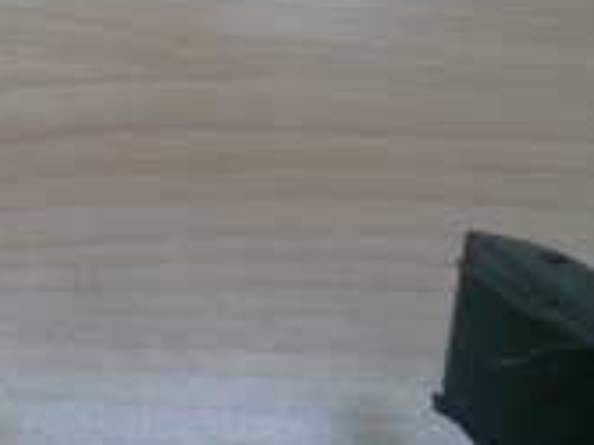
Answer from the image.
> farther from camera: the surface at (353, 90) or the surface at (65, 336)?
A: the surface at (353, 90) B: the surface at (65, 336)
A
> What is the Euclidean distance between the surface at (197, 197) and the surface at (279, 48)?
A: 4 centimetres B: 9 centimetres
A
> I'd like the distance from the camera to the surface at (197, 197).
A: 14 centimetres B: 8 centimetres C: 5 centimetres
A
> Guess how far the surface at (279, 48) is from the lens.
A: 17 centimetres B: 11 centimetres
A
> Depth of the surface at (460, 382) from the viewer?
A: 10 centimetres B: 17 centimetres C: 51 centimetres D: 30 centimetres
A
